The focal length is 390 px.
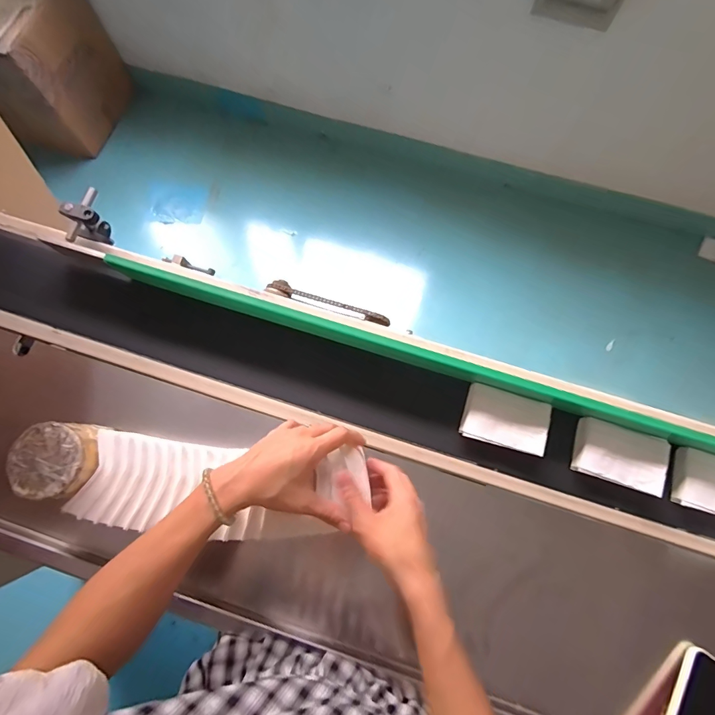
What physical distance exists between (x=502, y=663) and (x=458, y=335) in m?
1.79

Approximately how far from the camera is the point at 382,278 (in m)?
2.26

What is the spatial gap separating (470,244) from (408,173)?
468mm

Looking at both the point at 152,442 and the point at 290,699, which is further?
the point at 152,442

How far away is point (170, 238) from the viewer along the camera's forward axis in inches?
62.04

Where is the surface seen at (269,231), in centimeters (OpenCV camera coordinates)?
(-45.1, -64.5, 200.6)

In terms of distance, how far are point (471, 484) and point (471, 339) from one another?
69.02 inches

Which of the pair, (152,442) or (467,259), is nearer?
(152,442)

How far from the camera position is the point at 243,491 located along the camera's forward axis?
14.79 inches

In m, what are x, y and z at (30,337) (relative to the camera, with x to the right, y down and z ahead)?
(-0.470, -0.028, 0.561)

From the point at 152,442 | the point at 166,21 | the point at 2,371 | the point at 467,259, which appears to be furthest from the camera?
the point at 467,259

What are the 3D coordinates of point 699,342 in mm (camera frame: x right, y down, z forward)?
(1537, -67, 1758)

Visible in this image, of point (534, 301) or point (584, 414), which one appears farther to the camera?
point (534, 301)

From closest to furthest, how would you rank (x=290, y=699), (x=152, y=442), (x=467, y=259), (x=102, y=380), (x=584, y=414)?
(x=290, y=699) < (x=152, y=442) < (x=584, y=414) < (x=102, y=380) < (x=467, y=259)

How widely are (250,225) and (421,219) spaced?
86.6 centimetres

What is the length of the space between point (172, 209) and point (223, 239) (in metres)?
0.33

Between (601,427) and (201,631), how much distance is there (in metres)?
0.58

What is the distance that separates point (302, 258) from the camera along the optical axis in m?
2.17

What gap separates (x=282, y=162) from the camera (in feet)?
5.95

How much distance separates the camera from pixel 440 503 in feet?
1.83

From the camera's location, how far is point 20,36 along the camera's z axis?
1279 mm

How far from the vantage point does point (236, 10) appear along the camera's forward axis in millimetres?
1484

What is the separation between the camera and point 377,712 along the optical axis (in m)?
0.33
